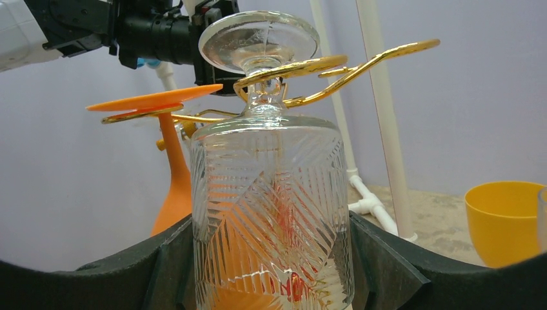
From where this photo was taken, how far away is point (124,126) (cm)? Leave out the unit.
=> 69.3
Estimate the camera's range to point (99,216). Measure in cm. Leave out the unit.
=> 66.3
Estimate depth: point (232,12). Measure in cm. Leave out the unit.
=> 35.4
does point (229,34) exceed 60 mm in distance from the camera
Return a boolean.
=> True
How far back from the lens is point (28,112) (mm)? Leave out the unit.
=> 578
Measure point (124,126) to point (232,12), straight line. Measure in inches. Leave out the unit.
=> 18.9
